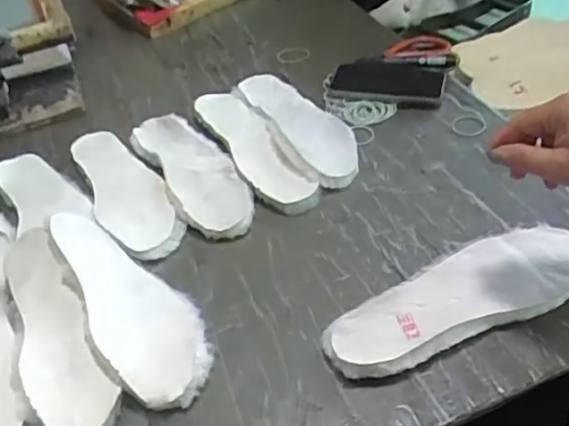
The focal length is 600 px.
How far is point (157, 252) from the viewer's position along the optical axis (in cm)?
66.5

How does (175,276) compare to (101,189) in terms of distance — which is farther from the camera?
(101,189)

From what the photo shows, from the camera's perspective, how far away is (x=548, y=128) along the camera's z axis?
470 millimetres

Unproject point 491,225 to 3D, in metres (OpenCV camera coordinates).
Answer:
(0.222, 0.014, 0.644)

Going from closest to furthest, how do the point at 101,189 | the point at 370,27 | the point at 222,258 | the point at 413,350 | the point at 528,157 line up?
the point at 528,157, the point at 413,350, the point at 222,258, the point at 101,189, the point at 370,27

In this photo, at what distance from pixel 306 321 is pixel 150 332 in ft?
0.491

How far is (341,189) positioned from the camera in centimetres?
70.6

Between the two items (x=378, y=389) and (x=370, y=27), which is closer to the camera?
(x=378, y=389)

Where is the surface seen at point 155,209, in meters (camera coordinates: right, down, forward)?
(-0.154, -0.004, 0.717)

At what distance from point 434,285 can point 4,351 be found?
1.367 feet

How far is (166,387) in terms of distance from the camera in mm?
525

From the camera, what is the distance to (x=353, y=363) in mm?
518

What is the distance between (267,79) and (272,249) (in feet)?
1.018

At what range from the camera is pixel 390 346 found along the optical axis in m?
0.528

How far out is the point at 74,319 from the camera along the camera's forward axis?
0.596m

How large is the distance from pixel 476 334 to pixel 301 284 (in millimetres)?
177

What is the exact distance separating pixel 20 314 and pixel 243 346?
9.30 inches

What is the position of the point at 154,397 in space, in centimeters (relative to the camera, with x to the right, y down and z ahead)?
(-11.2, 16.0, 51.9)

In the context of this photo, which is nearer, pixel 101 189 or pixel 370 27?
pixel 101 189

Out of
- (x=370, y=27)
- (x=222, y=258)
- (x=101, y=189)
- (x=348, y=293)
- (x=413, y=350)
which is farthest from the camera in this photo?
(x=370, y=27)

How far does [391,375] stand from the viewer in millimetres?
519

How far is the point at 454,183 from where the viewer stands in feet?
2.280

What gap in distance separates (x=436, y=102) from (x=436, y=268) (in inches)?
12.11
